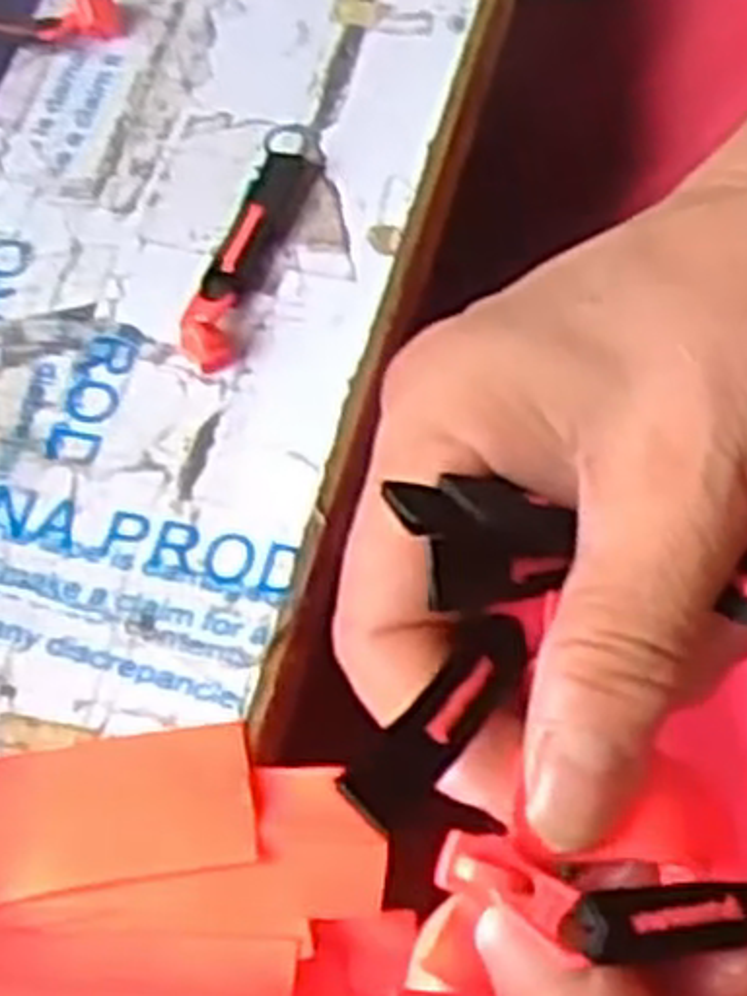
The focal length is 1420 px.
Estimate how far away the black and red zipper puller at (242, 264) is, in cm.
37.2
